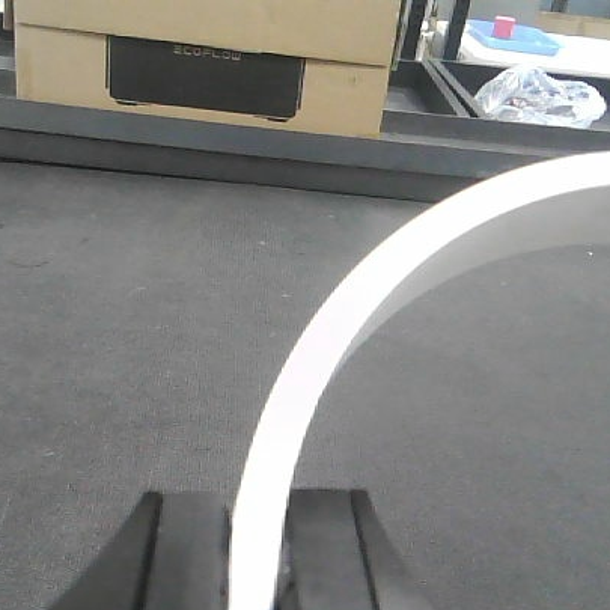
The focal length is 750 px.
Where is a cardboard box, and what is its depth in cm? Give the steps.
Location: (273, 64)
Edge pixels: (17, 67), (387, 67)
Size in the image = 387 − 17 = 370 px
Physical size ≈ 45.8 cm
Depth = focal length × physical size / size in the image = 750 × 45.8 / 370 = 92.8 cm
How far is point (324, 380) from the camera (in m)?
0.127
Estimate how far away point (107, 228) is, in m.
0.837
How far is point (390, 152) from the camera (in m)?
0.953
